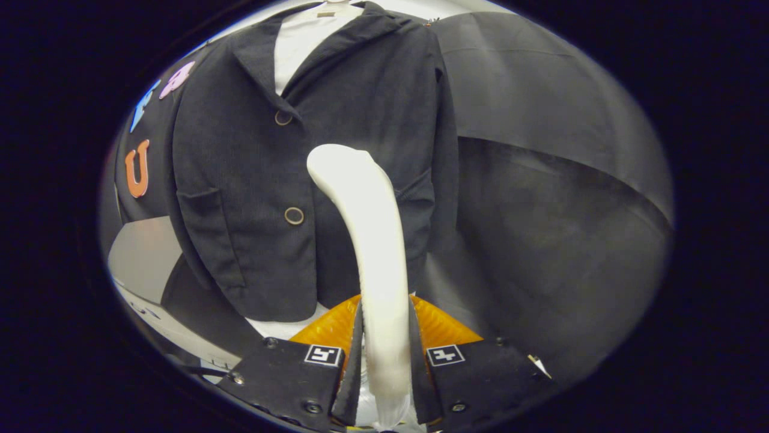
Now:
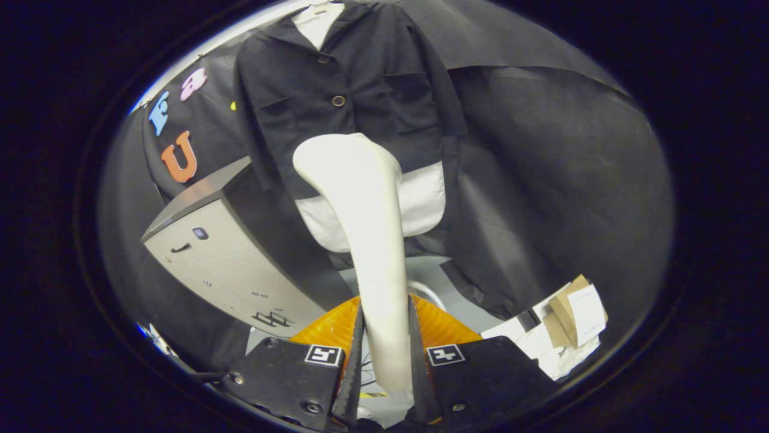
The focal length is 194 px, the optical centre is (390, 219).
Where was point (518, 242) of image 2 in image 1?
[472, 321]
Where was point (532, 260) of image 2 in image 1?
[485, 337]
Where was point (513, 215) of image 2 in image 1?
[470, 298]
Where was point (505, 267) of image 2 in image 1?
hidden
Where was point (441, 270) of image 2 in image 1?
hidden
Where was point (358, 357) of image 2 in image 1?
on the gripper
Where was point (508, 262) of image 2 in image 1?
hidden
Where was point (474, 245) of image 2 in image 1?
hidden
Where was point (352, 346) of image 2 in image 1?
on the gripper
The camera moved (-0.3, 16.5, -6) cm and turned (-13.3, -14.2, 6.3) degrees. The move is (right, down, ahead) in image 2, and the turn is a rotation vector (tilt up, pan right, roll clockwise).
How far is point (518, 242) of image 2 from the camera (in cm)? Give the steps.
Same point in image 1: (472, 321)
Lens distortion: too large to triangulate
Estimated depth ≈ 64.2 cm
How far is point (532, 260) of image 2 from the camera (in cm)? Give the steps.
Same point in image 1: (485, 337)
Lens distortion: too large to triangulate
Estimated depth ≈ 59.1 cm
